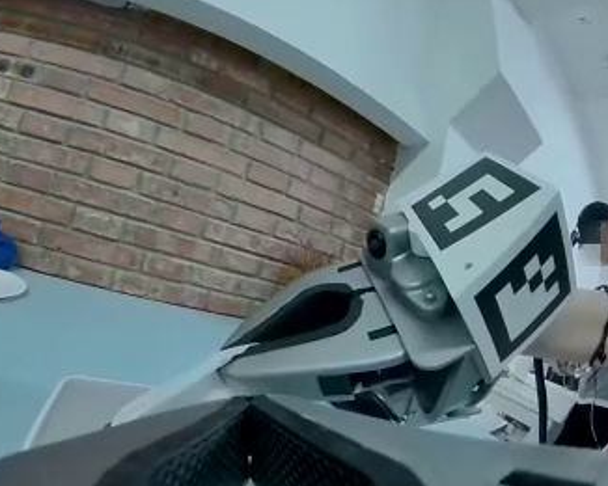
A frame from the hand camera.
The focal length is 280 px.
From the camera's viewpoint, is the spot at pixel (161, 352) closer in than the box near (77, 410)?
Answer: nope
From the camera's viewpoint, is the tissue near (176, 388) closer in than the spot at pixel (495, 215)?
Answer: nope
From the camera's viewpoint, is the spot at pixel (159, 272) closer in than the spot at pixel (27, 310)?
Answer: nope
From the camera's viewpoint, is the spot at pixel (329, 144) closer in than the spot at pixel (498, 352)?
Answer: nope
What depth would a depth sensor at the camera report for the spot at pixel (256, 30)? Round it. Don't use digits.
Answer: fifty-five centimetres
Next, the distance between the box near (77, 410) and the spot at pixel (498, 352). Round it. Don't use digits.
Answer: twenty-five centimetres
